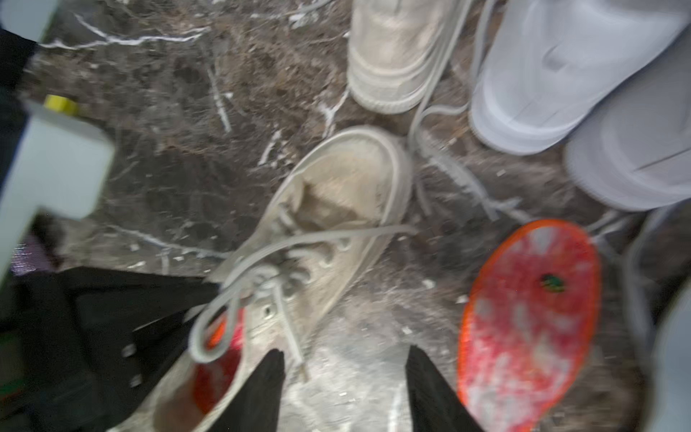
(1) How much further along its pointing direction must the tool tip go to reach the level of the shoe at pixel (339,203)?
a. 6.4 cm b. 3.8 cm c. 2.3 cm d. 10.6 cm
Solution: d
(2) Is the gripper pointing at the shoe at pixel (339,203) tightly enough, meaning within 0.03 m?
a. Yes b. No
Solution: a
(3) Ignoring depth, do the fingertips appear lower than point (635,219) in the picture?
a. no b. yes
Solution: b
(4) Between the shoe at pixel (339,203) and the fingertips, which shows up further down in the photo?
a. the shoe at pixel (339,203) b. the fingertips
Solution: b
